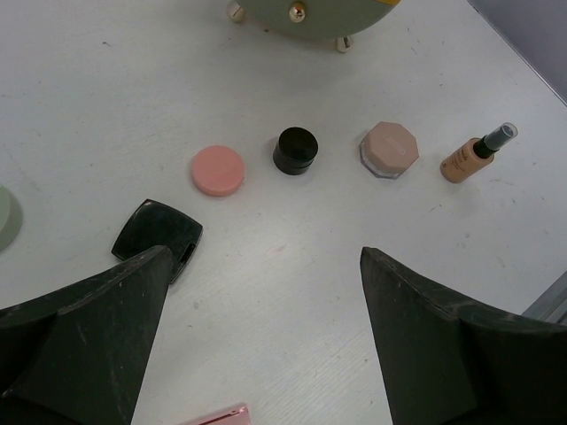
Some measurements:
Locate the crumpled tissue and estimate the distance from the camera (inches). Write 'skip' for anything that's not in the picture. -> skip
Point to a pink round compact. Write 'skip' for anything that's not in the picture. -> (217, 171)
How far does the camera sit from the spot at (93, 338)? -> The range from the camera to the spot at (93, 338) is 3.5 in.
tan tube visible? -> Yes.
What depth would a depth sensor at the camera report for the black oblong case? Write 'skip' for anything that's not in the picture. -> The z-distance from the camera to the black oblong case is 12.9 in.
Give the pixel coordinates of a rose-beige compact. Write 'skip' for anything that's not in the picture. -> (389, 149)
